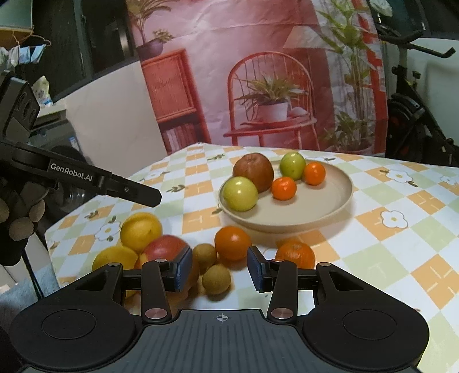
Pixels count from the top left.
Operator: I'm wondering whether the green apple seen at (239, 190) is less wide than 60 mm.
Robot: Yes.
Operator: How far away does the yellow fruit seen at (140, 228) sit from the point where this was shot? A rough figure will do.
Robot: 238 mm or so.
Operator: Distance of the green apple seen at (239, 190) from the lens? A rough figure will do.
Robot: The depth is 278 mm.
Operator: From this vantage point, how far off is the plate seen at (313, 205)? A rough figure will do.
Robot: Somewhere near 272 mm.
